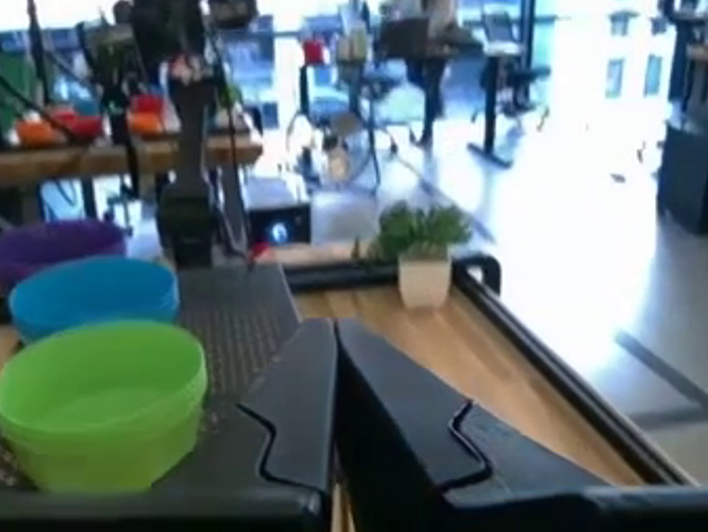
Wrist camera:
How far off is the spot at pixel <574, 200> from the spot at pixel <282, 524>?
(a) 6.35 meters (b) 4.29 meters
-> b
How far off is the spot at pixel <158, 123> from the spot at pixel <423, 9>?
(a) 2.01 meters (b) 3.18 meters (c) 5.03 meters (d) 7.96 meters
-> b
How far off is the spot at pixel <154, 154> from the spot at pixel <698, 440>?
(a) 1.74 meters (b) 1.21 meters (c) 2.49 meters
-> a
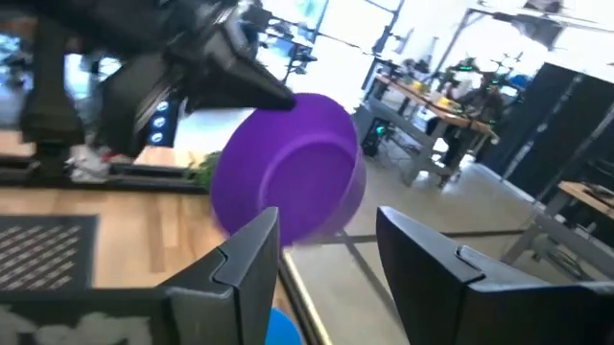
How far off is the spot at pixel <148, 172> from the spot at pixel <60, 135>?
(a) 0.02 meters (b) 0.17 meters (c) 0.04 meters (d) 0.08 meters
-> b
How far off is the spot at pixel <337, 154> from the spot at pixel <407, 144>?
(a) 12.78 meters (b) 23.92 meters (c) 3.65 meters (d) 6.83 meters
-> c
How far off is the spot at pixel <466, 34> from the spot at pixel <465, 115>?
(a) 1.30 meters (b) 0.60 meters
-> a
